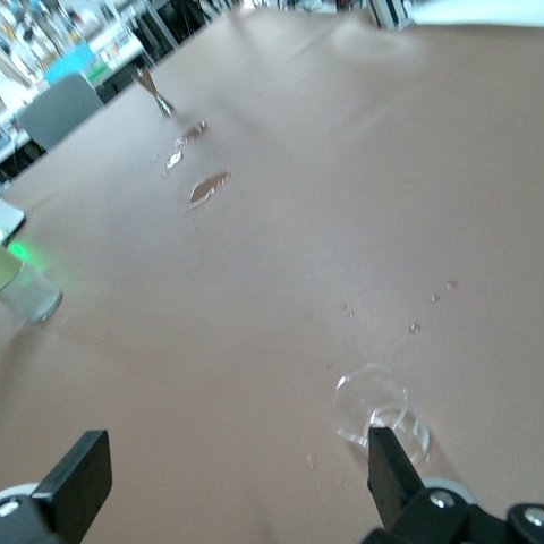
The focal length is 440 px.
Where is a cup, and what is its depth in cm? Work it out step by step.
Position in the image: (372, 397)
Opposite edges: (334, 395), (425, 424)
Apparent size = sqrt((425 - 334)**2 + (424 - 395)**2) = 96 px
Physical size ~ 7.3 cm
Distance = focal length * physical size / apparent size = 440 * 7.3 / 96 = 33.5 cm
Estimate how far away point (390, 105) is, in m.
0.589
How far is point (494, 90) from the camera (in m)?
0.491
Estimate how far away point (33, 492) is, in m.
0.112
